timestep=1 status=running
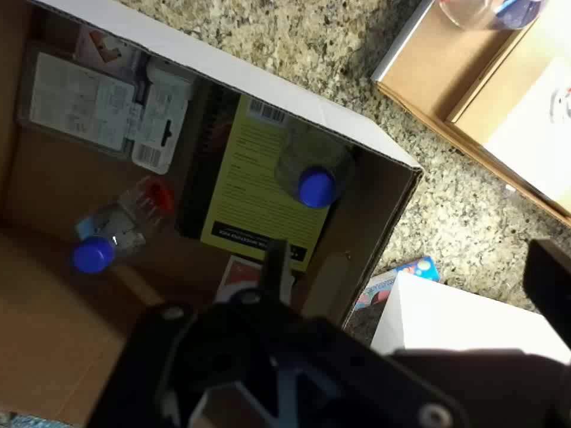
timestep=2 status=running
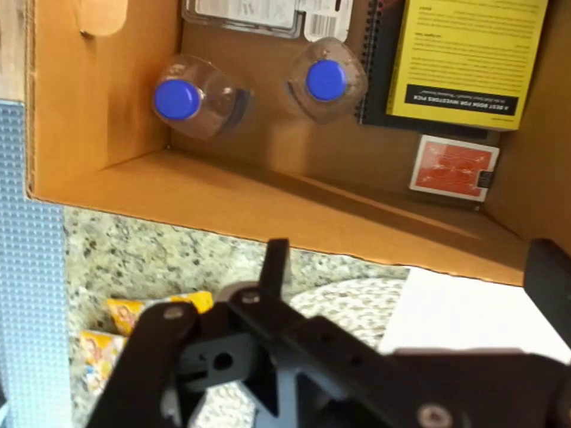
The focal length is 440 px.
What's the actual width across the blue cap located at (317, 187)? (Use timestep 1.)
1.2in
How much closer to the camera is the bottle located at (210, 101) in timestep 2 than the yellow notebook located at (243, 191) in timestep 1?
6.5in
